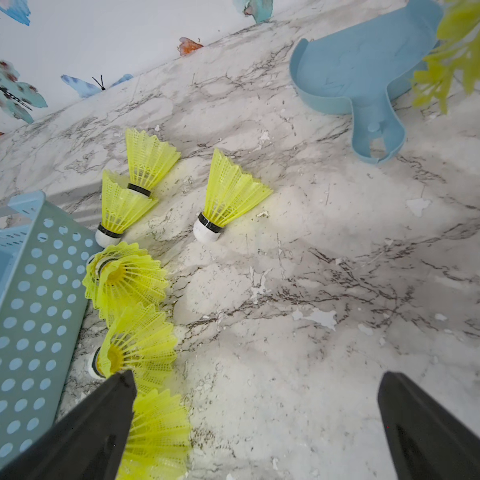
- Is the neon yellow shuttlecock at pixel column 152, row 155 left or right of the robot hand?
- Left.
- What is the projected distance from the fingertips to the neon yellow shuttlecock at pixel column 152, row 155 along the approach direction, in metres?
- About 0.250 metres.
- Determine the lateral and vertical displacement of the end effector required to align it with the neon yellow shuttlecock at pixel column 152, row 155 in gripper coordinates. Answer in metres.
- 0.112 metres to the left / 0.030 metres up.
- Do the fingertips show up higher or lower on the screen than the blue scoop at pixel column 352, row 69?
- Lower.
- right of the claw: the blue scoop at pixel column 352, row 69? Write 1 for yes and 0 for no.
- 1
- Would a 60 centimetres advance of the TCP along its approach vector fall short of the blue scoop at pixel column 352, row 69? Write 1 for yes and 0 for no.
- 0
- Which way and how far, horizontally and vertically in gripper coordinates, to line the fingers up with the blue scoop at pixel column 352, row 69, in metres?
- 0.105 metres to the right / 0.110 metres up.
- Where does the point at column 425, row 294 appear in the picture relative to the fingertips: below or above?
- Above.
